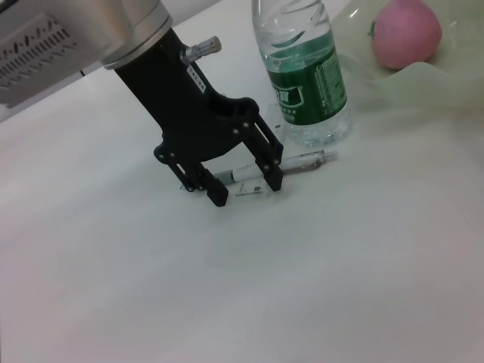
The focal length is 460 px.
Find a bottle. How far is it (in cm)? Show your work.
Location: (293, 32)
Edges: (269, 76), (337, 61)
Apparent size = sqrt((337 - 269)^2 + (76 - 61)^2) = 70 px
True size: about 5.6 cm
Depth = focal length * true size / apparent size = 460 * 5.6 / 70 = 36.8 cm
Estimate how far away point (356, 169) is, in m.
0.380
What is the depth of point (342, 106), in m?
0.397
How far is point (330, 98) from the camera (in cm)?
38.3
